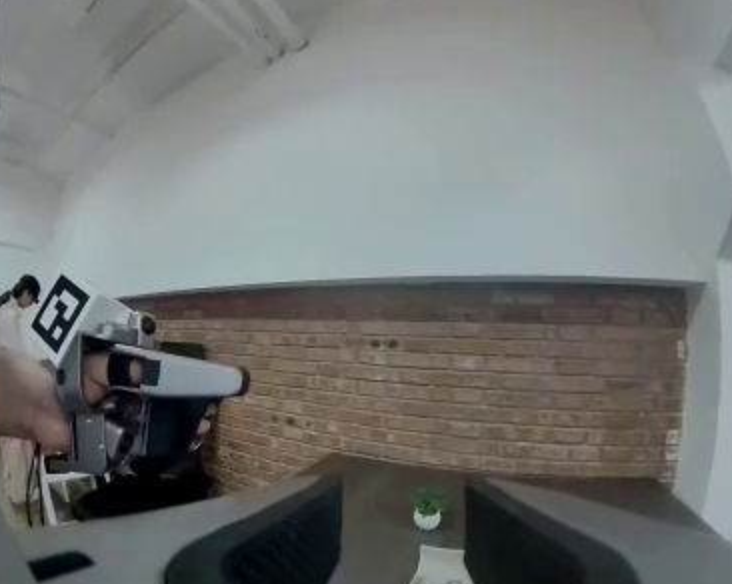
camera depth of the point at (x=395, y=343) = 109.3cm.
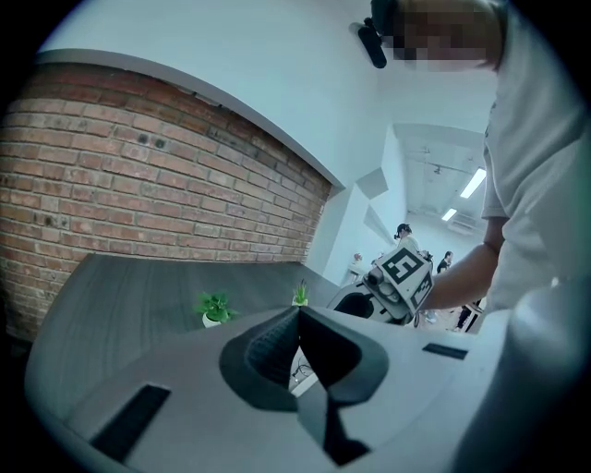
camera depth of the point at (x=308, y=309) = 10.3cm.
